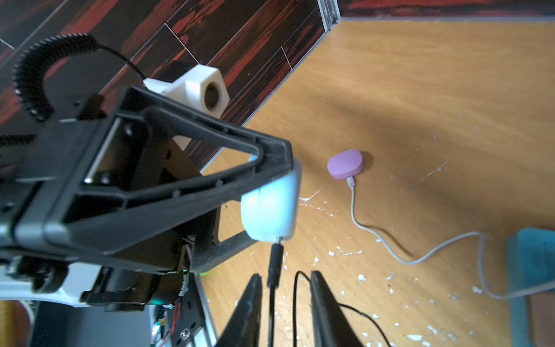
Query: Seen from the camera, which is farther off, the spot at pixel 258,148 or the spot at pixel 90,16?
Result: Out of the spot at pixel 258,148 and the spot at pixel 90,16, the one further from the camera is the spot at pixel 90,16.
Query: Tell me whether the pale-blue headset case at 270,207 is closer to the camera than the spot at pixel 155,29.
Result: Yes
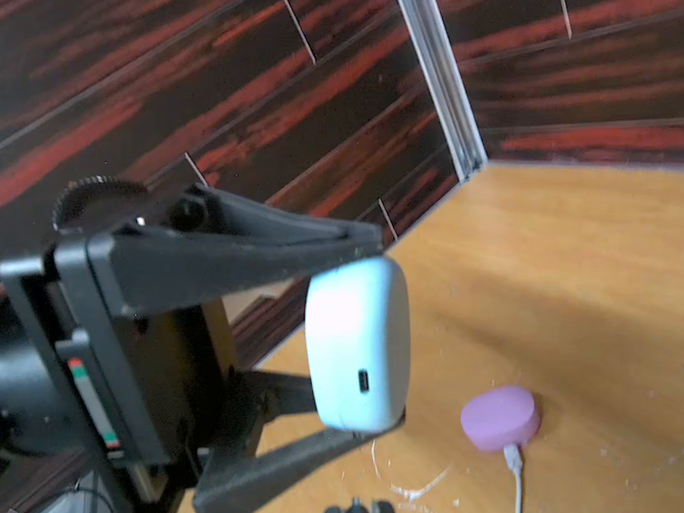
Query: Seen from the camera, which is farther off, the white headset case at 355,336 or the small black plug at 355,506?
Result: Out of the white headset case at 355,336 and the small black plug at 355,506, the one further from the camera is the white headset case.
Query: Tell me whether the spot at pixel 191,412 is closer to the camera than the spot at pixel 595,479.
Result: Yes
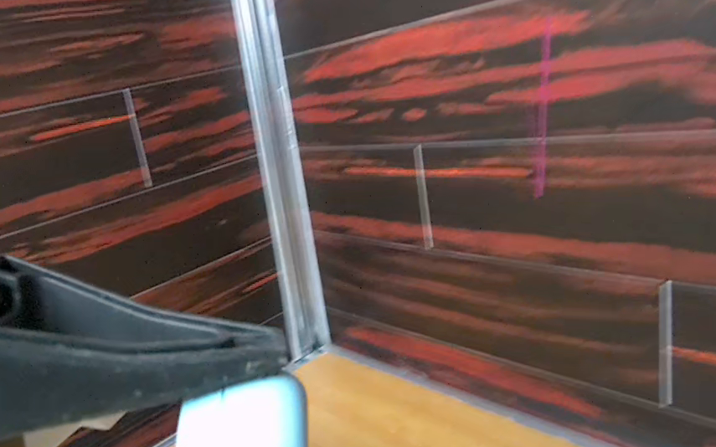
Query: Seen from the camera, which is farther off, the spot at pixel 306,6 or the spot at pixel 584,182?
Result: Out of the spot at pixel 306,6 and the spot at pixel 584,182, the one further from the camera is the spot at pixel 306,6.
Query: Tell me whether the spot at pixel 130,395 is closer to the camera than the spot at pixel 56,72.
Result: Yes
